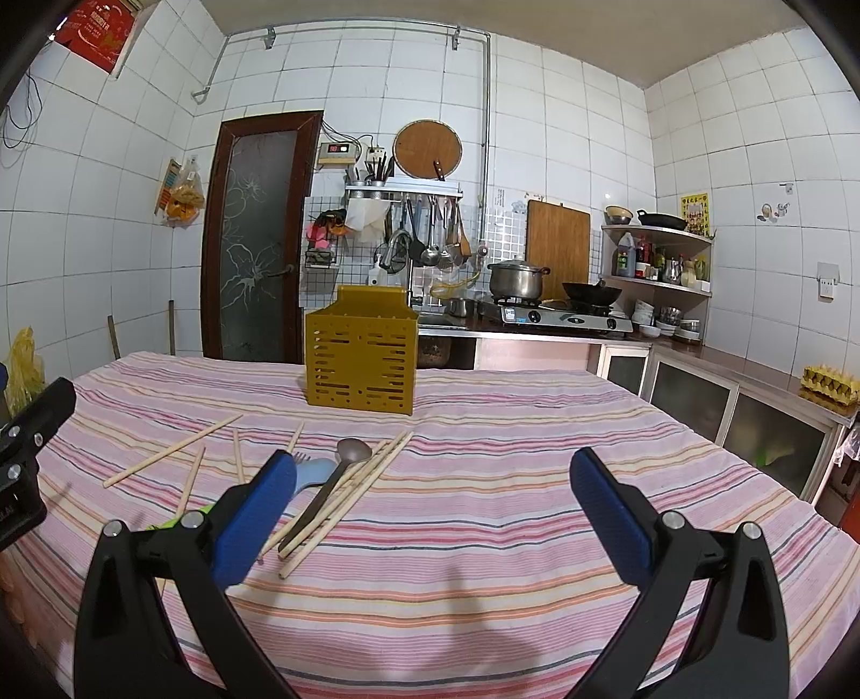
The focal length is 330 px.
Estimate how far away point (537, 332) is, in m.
1.266
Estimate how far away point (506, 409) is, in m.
0.465
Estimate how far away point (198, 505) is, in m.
0.203
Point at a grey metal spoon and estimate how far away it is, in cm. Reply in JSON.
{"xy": [353, 450], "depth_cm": 31.2}
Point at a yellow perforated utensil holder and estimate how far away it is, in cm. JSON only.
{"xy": [359, 341], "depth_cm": 42.7}
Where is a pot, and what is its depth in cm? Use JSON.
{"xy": [511, 277], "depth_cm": 137.7}
